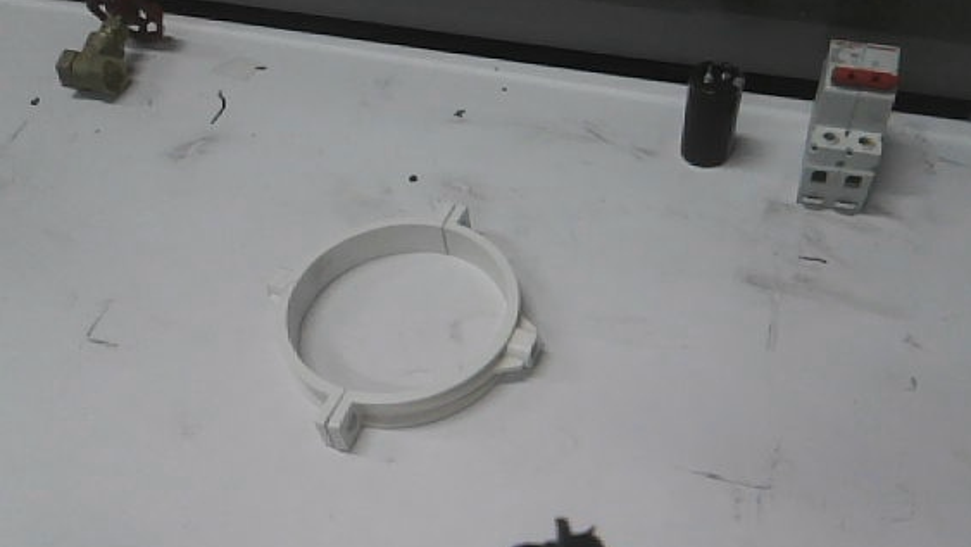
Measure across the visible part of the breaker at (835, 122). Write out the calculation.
Physical size ≈ 3.7 cm
Edges: (811, 117), (881, 134)
Size in the image = √((881 − 811)² + (134 − 117)²) = 72 px
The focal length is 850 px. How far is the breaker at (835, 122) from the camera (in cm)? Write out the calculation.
Depth = focal length × physical size / size in the image = 850 × 3.7 / 72 = 43.7 cm
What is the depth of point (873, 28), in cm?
49.6
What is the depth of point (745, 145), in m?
0.51
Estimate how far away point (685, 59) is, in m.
0.55
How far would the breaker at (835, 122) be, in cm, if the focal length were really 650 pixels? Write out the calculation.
Depth = focal length × physical size / size in the image = 650 × 3.7 / 72 = 33.4 cm
